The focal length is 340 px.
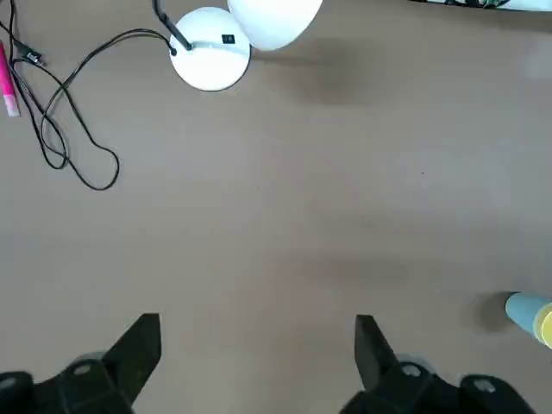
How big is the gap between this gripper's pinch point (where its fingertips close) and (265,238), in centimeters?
46.2

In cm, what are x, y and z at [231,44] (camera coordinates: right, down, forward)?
(-7.8, -28.4, 56.5)

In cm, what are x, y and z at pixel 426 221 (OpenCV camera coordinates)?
(27.6, 1.7, 61.9)

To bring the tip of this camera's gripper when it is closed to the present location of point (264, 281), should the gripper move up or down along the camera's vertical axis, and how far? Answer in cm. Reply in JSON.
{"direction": "down", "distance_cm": 8.0}

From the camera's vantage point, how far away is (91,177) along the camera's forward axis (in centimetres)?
60.5

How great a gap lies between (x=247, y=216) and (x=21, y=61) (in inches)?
18.97

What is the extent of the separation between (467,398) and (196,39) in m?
0.613

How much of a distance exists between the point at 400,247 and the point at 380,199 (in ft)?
0.318

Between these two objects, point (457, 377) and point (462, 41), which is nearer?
point (462, 41)

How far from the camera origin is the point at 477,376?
9.5 centimetres

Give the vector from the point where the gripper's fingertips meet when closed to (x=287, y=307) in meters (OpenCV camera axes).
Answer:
(0.027, 0.129, 0.473)

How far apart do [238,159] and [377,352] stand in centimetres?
52.6

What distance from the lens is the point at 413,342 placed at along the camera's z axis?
0.639 m

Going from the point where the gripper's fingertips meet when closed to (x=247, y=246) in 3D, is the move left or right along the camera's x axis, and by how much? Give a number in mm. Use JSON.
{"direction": "left", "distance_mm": 46}

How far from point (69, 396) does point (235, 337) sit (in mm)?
582

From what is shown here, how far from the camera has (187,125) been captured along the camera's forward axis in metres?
0.599

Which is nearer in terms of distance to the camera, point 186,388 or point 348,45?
point 348,45

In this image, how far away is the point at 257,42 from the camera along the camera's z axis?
0.345 meters

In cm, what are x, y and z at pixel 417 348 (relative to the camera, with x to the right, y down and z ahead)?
(26.8, 26.2, 64.0)

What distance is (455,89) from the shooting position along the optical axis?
0.599 metres

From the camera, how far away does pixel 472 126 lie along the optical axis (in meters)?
0.605

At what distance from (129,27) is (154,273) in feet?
1.454

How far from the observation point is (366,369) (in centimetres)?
12.1

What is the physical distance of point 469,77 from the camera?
597 millimetres
